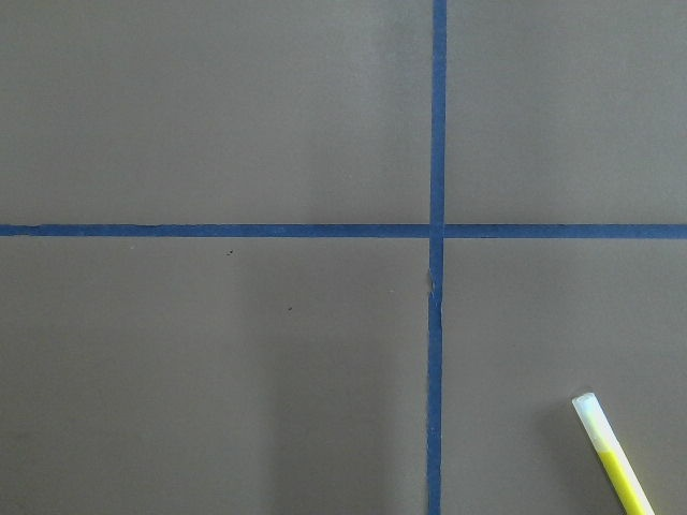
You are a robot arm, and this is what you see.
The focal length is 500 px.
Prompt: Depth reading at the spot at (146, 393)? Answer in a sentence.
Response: As far as I can tell, the spot at (146, 393) is 0.392 metres from the camera.

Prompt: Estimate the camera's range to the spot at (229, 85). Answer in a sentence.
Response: The spot at (229, 85) lies at roughly 0.398 metres from the camera.

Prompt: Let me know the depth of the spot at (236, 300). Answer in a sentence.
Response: The spot at (236, 300) sits 0.386 metres from the camera.

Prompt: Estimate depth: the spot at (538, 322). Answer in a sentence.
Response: The camera is separated from the spot at (538, 322) by 0.350 metres.

